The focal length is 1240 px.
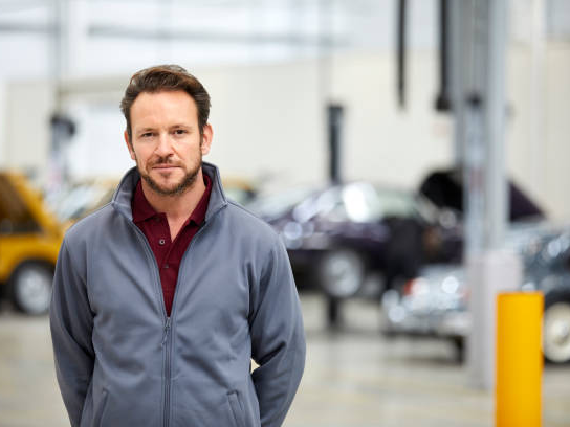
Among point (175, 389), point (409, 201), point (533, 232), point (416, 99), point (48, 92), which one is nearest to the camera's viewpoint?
point (175, 389)

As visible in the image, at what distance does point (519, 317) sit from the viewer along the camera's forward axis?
7529 millimetres

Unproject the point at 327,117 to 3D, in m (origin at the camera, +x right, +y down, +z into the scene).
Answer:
(0.78, -1.76, 22.79)

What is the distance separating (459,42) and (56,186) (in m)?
11.3

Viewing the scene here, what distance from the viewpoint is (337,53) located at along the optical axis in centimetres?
2847

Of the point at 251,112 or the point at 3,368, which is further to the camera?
the point at 251,112

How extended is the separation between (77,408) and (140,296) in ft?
1.52

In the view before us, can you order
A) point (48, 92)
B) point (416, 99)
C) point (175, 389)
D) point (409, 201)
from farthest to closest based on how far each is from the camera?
point (48, 92) > point (416, 99) > point (409, 201) > point (175, 389)

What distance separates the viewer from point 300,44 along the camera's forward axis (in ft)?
105

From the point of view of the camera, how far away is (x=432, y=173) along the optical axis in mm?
13765

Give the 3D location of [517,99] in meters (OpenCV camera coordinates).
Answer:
(4.80, -2.35, 25.67)

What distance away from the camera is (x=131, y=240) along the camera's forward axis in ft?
11.5

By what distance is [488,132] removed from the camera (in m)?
11.9

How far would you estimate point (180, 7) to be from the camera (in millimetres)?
33468

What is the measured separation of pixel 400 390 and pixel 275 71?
18334 mm

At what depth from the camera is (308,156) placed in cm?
2807

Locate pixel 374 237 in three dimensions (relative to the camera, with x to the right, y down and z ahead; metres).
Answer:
(1.41, 0.37, 19.52)

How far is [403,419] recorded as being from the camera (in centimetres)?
967

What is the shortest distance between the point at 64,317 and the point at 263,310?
0.58 meters

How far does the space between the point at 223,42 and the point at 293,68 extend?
4587 millimetres

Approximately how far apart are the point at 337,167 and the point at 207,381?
61.2ft

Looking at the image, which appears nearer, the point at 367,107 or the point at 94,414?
the point at 94,414
